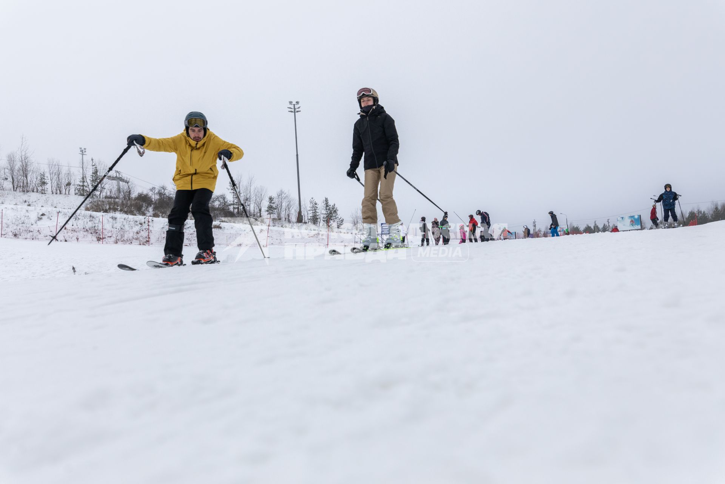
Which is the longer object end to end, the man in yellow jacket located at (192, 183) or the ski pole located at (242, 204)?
The man in yellow jacket, in real size.

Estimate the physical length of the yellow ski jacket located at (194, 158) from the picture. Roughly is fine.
Roughly 1.0 meters at its longest.

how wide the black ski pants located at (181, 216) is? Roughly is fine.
Around 0.5 meters, I'd say.

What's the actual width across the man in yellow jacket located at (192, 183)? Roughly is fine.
I'd say 1.0 meters.

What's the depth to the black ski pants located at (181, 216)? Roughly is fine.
Approximately 4.3 meters.

